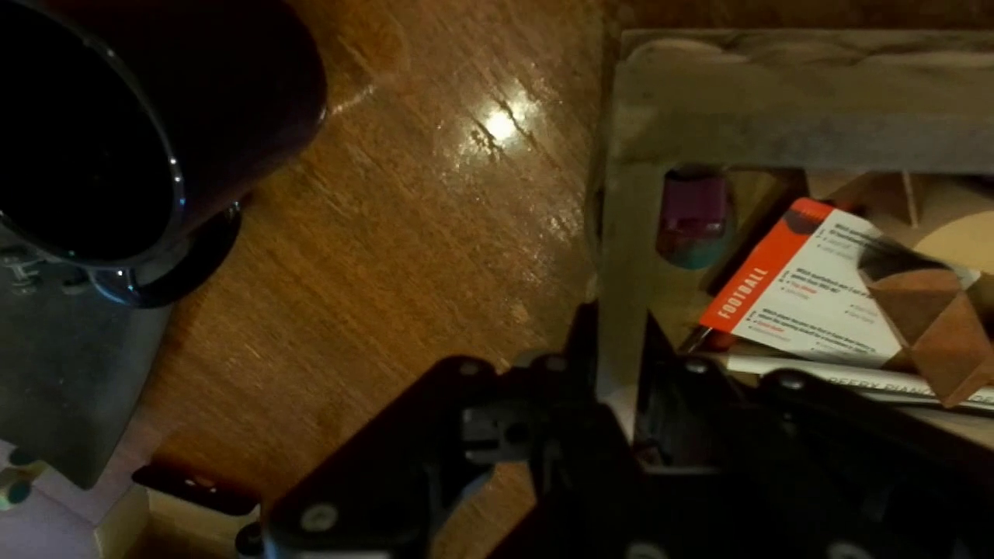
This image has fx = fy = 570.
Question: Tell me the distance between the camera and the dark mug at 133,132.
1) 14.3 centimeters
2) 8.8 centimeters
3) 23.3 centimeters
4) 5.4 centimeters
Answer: 3

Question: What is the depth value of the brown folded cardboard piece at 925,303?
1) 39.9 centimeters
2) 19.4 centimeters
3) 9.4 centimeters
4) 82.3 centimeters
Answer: 2

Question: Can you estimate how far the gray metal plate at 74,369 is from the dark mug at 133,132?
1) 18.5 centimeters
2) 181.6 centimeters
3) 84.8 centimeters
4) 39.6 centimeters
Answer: 1

